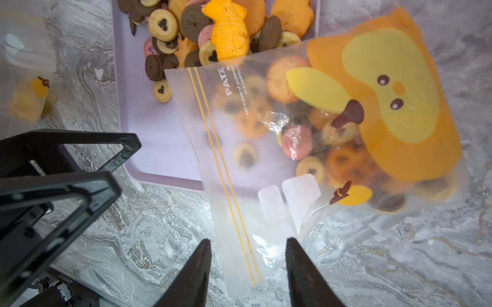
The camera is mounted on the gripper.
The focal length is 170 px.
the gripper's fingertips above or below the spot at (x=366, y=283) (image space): Above
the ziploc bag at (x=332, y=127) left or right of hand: Right
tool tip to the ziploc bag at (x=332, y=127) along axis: 7 cm
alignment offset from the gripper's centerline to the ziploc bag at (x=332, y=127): 7 cm right; 4 cm up
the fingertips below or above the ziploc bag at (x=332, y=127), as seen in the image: Below
